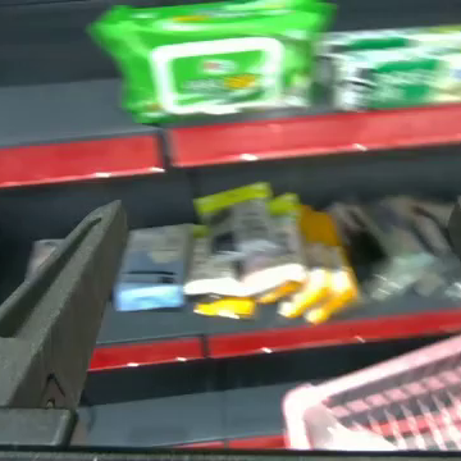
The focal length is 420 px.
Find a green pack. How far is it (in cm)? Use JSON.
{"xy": [213, 58], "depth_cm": 38.7}
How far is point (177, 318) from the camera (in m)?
0.78
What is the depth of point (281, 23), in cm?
37.9
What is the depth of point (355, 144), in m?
0.46
